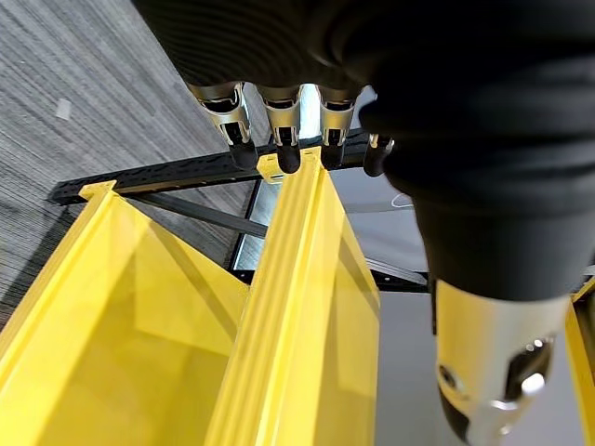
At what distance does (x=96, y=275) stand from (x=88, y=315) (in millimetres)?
58

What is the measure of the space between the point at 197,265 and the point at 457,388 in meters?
0.60

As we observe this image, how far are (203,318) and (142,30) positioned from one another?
737 millimetres

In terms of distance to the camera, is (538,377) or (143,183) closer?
(538,377)

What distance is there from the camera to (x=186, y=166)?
0.43 meters

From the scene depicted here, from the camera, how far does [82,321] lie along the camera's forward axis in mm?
415

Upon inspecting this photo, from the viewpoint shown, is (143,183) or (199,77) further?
(143,183)

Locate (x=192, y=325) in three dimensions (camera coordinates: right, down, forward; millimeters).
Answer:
(-230, 179, 602)

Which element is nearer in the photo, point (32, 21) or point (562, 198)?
point (562, 198)

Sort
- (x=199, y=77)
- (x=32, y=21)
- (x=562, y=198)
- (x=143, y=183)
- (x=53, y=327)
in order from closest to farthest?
(x=562, y=198) → (x=199, y=77) → (x=53, y=327) → (x=143, y=183) → (x=32, y=21)

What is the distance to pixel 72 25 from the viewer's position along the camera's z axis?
1.935 ft

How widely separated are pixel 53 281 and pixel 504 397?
500 mm

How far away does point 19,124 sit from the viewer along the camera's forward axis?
514mm

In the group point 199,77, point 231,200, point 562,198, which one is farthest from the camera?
point 231,200

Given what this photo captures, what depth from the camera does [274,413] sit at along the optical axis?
211 millimetres

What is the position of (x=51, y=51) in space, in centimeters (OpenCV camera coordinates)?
(-49.0, -36.7, 55.6)

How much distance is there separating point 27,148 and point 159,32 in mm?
656

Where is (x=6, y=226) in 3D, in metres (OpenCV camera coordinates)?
(-0.511, -0.023, 0.495)

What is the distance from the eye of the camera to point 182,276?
1.901 ft

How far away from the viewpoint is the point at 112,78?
0.67 metres

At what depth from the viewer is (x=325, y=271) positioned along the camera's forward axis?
32.4cm

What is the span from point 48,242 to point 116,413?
0.34 meters

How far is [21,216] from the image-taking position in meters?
0.52
